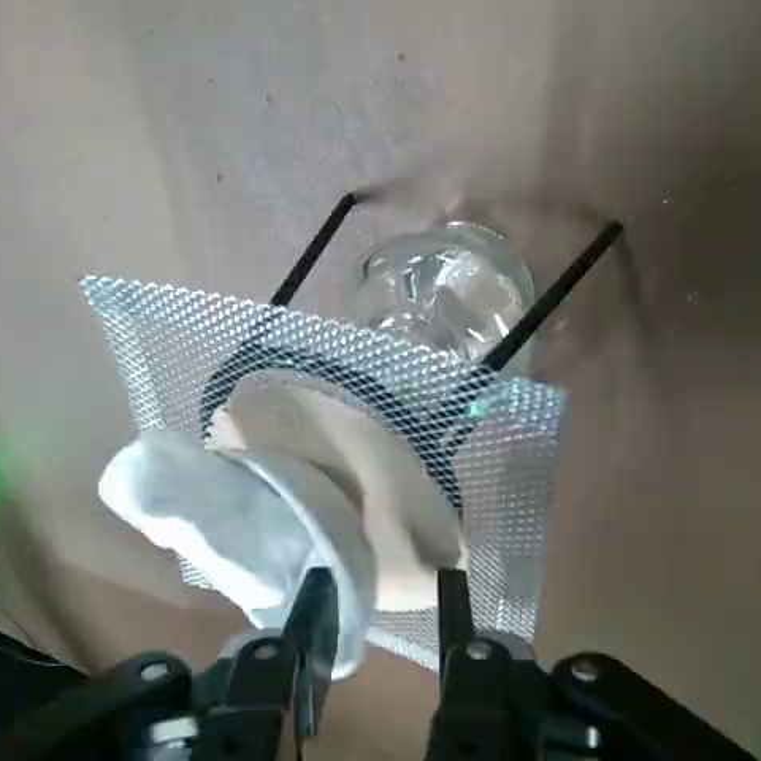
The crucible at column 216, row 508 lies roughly 5 centimetres from the fingertips.
